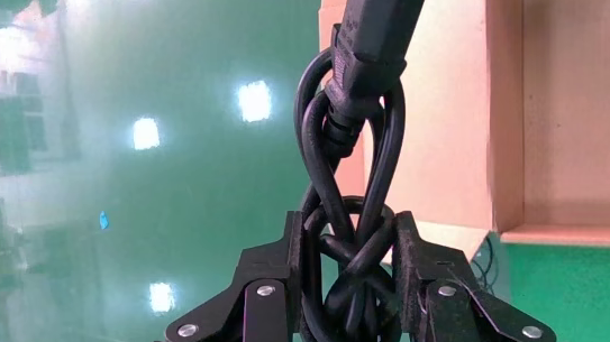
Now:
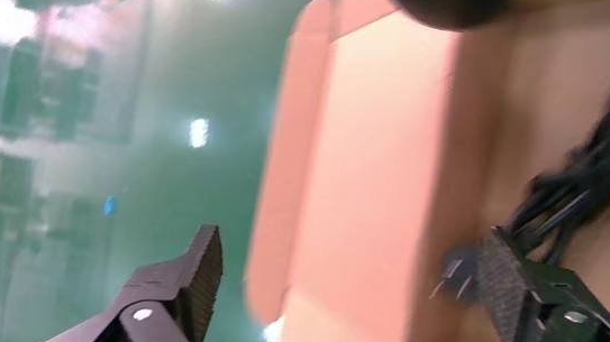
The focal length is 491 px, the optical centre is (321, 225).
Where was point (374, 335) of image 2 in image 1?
[464, 222]
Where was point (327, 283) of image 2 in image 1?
[409, 199]
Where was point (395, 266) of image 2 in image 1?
[470, 167]
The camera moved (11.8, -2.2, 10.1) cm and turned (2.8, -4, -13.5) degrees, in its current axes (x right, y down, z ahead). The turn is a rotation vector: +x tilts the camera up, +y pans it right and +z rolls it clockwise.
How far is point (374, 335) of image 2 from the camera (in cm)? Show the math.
Same point in image 1: (464, 222)
Lens distortion: small
Without the rotation = (464, 222) rotated by (-2.8, 4, 13.5) degrees = (496, 284)
Shift in x = 496 - 374 = 122 px
Pixels from centre = 496 - 321 = 175 px
Depth = (focal length * move right - pixels from centre * move ahead) / shift = (491 * 11.8 - 175 * 10.1) / 122 = (5793.8 - 1767.5) / 122 = 4026.3 / 122 = 33.0 cm
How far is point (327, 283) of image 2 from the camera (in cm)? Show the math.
Same point in image 1: (409, 199)
Lens distortion: small
Without the rotation = (409, 199) rotated by (-2.8, 4, 13.5) degrees = (445, 248)
Shift in x = 445 - 327 = 118 px
Pixels from centre = 445 - 321 = 124 px
Depth = (focal length * move right - pixels from centre * move ahead) / shift = (491 * 11.8 - 124 * 10.1) / 118 = (5793.8 - 1252.4) / 118 = 4541.4 / 118 = 38.5 cm
